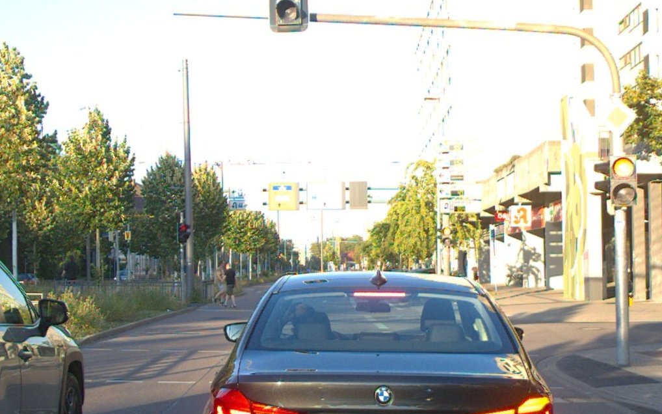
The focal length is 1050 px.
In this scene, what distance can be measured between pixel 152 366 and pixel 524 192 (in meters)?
39.8

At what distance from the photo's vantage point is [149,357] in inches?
691

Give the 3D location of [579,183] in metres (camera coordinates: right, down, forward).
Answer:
(10.05, -0.90, 42.63)

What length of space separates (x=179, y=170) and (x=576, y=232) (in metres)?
19.6

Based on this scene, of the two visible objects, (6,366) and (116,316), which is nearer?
(6,366)

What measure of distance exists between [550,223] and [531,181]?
15.9 feet

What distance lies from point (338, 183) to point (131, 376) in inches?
2403

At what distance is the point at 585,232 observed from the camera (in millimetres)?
41760

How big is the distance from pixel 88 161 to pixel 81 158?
1.04ft

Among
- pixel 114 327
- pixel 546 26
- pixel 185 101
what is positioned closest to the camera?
pixel 546 26

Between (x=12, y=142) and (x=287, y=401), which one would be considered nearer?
(x=287, y=401)

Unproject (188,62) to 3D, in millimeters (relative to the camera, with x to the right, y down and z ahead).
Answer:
(-6095, -5891, 45215)

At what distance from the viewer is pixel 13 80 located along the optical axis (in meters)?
26.4

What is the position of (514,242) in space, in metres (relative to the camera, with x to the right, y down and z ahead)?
(12.15, 2.26, 69.89)

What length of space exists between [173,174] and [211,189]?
9861mm

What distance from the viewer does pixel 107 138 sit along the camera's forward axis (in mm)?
35304

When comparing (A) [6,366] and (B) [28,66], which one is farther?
(B) [28,66]

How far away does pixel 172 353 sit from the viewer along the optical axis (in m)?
18.3

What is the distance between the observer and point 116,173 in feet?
111

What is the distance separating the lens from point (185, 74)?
148 ft

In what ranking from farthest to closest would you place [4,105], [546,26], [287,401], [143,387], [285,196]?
[285,196] > [4,105] > [546,26] > [143,387] > [287,401]

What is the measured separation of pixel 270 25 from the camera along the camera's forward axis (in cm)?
1666

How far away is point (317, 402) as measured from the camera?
4.40m
